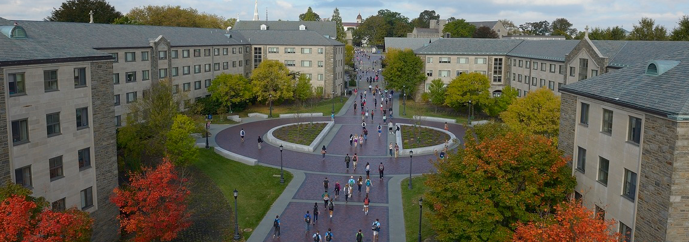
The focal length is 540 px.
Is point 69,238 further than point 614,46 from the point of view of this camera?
No

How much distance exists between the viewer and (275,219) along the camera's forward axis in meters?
31.4

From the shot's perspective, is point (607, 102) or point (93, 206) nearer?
point (607, 102)

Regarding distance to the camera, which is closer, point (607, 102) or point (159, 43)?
point (607, 102)

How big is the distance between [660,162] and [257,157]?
3421 cm

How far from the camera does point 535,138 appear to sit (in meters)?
26.0

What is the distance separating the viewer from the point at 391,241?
29500 millimetres

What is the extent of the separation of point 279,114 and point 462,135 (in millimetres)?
25316

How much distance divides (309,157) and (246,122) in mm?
20524

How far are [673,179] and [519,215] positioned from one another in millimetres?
6450

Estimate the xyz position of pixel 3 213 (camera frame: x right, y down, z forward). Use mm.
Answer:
(-12043, 3275, 19000)

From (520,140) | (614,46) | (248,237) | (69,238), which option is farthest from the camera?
(614,46)

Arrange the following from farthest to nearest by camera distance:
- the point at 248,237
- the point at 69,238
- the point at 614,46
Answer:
the point at 614,46
the point at 248,237
the point at 69,238

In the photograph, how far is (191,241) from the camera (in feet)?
101

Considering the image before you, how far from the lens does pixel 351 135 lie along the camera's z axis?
2035 inches

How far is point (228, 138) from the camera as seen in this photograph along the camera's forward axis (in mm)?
55750

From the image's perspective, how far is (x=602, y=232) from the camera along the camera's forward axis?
59.9 ft

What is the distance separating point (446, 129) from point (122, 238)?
37.3m

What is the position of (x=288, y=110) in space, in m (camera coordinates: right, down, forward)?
(-7.79, -1.47, 75.00)

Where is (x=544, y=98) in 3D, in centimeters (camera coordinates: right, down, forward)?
(1794, -197, 4819)

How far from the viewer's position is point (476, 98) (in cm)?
6825

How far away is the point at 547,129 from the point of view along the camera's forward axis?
156 ft

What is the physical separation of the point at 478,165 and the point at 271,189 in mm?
18786
